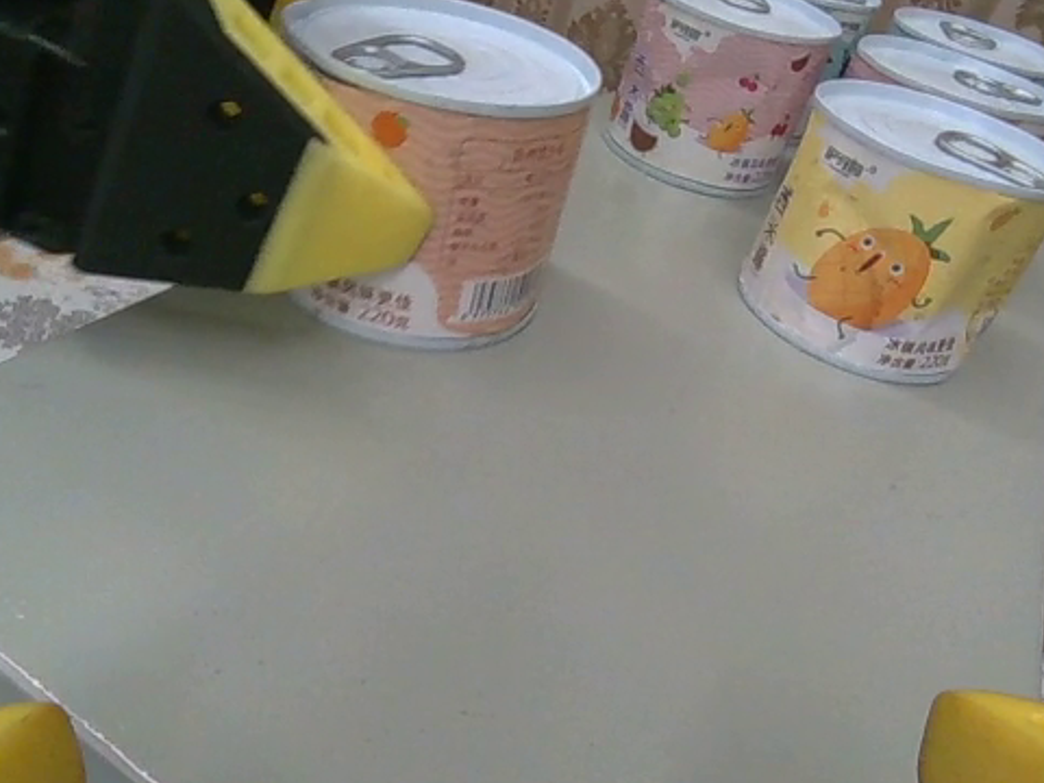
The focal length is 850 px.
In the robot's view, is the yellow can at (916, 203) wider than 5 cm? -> yes
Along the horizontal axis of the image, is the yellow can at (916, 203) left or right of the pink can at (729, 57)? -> right
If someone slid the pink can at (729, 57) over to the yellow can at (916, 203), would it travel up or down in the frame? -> down
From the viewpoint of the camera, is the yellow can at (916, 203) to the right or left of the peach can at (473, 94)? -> right
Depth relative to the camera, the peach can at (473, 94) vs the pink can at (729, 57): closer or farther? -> closer
